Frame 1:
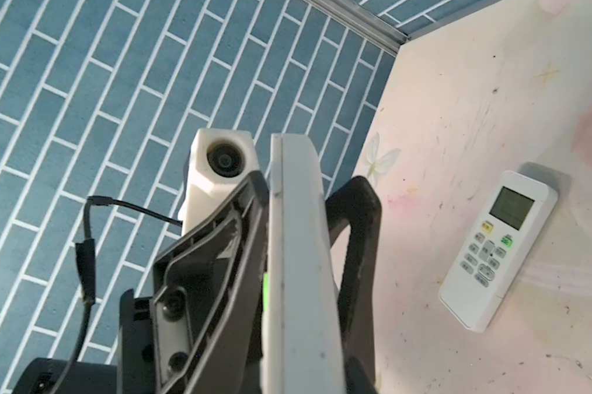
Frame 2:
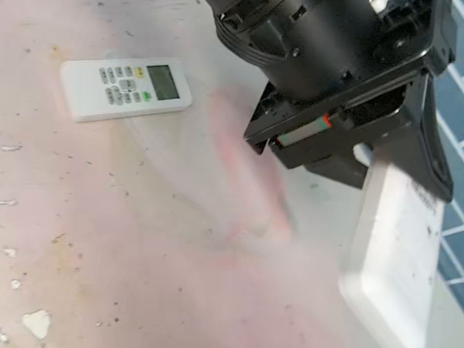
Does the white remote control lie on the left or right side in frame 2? left
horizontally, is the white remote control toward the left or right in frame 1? right
